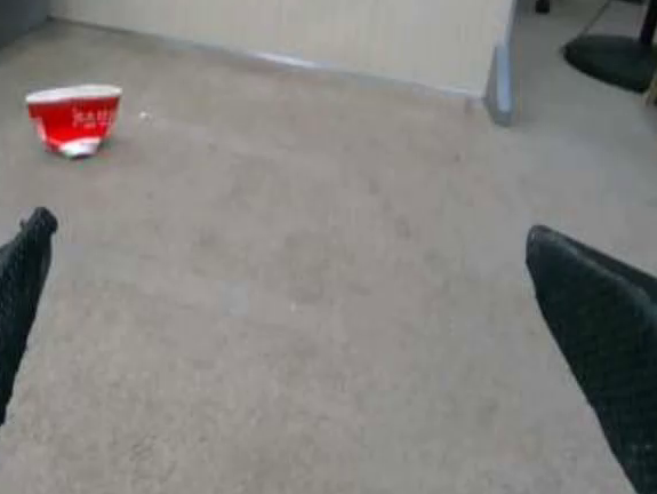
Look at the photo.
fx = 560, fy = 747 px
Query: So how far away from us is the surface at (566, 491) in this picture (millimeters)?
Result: 562 mm
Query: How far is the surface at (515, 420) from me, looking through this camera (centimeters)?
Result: 61.9 cm
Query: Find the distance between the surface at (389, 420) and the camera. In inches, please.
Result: 23.1 in
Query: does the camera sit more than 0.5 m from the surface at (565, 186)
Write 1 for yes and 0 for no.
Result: 1
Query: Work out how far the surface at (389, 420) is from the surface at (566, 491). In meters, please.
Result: 0.170 m
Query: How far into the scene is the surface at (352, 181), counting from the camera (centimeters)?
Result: 98.8 cm
